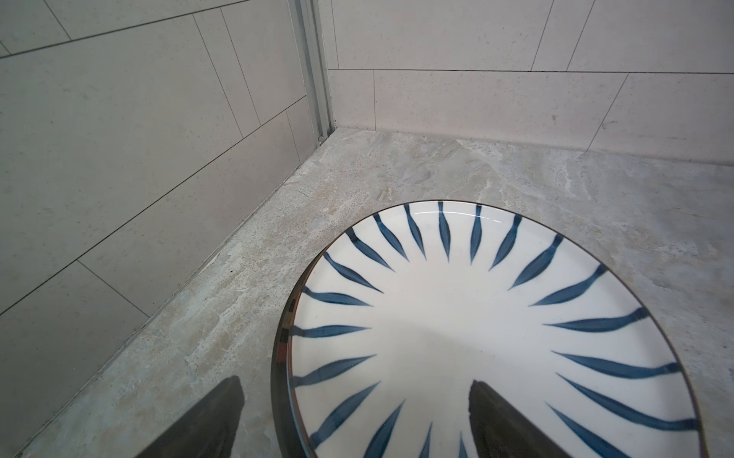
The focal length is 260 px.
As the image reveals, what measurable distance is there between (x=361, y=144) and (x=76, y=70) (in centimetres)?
29.3

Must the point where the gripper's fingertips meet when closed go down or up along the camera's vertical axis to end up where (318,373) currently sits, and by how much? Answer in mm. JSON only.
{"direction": "down", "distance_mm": 18}

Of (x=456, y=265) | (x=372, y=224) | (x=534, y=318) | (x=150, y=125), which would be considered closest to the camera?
(x=534, y=318)

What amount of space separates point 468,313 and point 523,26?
0.337 metres

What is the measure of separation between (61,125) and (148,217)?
88 mm

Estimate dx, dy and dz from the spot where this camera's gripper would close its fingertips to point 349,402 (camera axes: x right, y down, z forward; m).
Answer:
(-0.002, 0.028, 0.043)

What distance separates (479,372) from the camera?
0.141 meters

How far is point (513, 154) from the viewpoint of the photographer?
12.91 inches

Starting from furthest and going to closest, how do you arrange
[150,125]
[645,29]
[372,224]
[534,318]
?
[645,29], [150,125], [372,224], [534,318]

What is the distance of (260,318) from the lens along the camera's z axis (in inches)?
8.16

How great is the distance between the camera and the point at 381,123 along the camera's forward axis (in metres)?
0.445

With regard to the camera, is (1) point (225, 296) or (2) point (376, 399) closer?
(2) point (376, 399)

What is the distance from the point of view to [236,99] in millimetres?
319

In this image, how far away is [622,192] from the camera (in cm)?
26.4

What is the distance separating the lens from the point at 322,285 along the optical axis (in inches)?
7.21

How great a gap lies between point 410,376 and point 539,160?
310mm

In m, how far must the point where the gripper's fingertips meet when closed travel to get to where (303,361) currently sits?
0.063

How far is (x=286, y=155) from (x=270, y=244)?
211 mm

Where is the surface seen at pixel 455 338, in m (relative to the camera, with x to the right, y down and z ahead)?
(0.062, 0.054, 0.155)

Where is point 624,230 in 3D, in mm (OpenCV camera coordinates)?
(246, -12, 232)

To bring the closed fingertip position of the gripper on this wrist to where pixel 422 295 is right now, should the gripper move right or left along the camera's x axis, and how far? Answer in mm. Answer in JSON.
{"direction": "right", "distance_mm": 48}

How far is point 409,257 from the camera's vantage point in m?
0.197

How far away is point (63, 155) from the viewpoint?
196 millimetres

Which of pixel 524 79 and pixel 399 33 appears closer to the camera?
pixel 524 79

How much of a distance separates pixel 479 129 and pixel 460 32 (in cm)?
12.3

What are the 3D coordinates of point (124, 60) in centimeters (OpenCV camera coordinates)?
(-19.4, -14.7, 21.7)

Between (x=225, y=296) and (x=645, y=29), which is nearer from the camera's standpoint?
(x=225, y=296)
